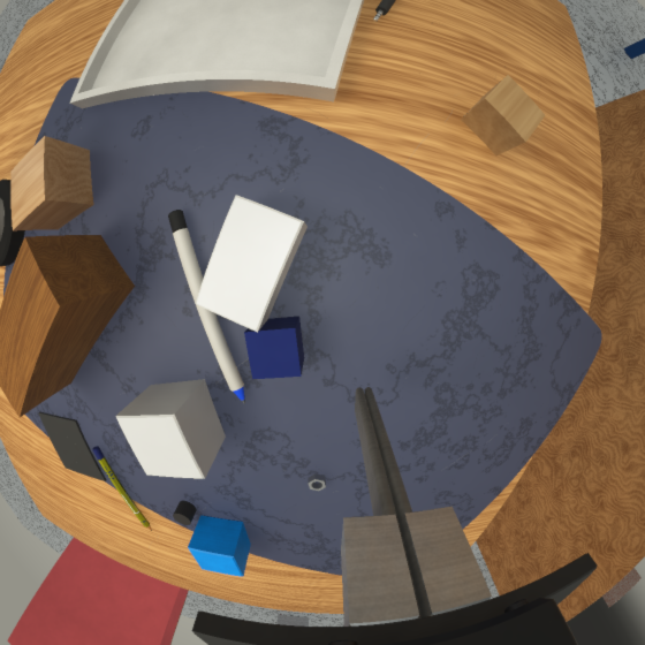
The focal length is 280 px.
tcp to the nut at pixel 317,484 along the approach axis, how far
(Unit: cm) ~3.6 centimetres
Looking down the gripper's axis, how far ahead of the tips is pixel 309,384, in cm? ~3.4 centimetres
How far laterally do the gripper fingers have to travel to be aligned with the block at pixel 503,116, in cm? 8.1 centimetres right
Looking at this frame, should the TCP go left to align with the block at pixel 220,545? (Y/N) Y
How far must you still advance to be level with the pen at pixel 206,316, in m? ~0.023 metres
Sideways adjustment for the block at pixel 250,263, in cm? 5.7 centimetres left
